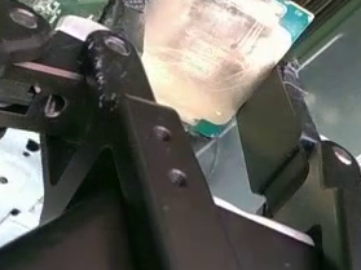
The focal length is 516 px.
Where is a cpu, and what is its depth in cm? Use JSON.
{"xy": [217, 49], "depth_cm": 14.5}
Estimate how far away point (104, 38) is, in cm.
11.4
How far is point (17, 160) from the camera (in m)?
0.288
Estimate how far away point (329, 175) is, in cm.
11.0
